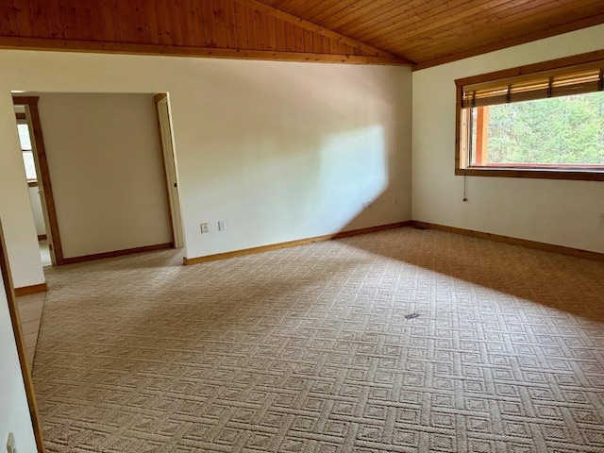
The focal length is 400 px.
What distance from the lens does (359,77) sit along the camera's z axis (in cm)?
547

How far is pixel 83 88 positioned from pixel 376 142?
3687mm

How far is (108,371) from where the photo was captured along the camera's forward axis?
2.43m

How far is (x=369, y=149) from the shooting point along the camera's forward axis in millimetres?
5703

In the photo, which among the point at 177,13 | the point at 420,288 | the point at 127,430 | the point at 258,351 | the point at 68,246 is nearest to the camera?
the point at 127,430

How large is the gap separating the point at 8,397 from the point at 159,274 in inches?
125

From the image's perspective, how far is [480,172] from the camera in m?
5.11

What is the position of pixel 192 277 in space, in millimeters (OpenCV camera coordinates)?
(-1147, 537, 4176)

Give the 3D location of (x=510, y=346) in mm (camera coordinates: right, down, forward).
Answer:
(1293, 748, 2488)

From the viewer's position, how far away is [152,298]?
363 centimetres

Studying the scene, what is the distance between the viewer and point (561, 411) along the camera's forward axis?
74.4 inches

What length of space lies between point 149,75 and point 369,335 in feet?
11.4

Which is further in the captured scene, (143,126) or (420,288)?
(143,126)

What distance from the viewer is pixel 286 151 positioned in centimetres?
510

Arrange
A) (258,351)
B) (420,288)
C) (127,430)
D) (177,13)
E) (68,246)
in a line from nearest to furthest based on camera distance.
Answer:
(127,430) → (258,351) → (420,288) → (177,13) → (68,246)

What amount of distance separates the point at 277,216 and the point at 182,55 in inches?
84.8

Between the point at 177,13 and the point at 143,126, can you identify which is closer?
the point at 177,13

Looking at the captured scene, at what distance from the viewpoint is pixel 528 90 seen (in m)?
4.47

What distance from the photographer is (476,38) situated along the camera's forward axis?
463cm

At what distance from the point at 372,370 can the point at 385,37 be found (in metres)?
4.29

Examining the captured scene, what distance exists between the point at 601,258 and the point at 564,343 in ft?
6.98

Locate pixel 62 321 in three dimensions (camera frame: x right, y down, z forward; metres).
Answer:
(-1.94, 0.77, 3.24)

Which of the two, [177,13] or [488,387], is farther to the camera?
[177,13]
